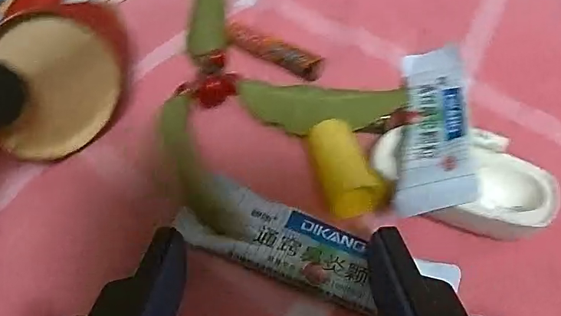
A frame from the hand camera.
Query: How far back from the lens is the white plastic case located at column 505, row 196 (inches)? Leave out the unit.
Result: 4.8
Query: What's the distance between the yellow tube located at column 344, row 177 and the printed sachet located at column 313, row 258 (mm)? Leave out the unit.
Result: 26
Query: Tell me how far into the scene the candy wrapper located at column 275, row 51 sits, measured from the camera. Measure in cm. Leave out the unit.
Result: 17.9
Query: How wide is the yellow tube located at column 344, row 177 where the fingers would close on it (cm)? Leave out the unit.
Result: 1.7
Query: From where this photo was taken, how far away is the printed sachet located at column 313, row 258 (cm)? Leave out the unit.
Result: 11.4
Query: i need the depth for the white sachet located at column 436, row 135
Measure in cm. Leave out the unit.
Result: 13.2
